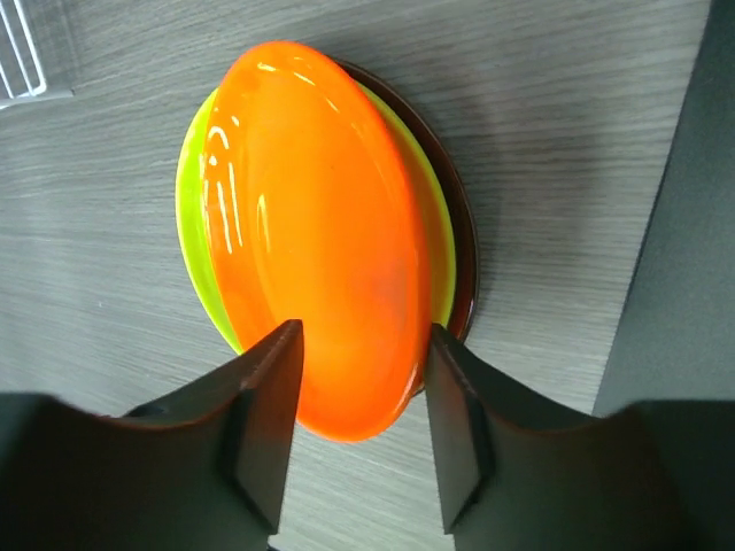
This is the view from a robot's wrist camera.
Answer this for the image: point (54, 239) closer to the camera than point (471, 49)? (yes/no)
no

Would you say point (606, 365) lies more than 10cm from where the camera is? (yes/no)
yes

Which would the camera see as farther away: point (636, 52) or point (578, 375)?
point (578, 375)

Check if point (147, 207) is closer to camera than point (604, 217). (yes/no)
no

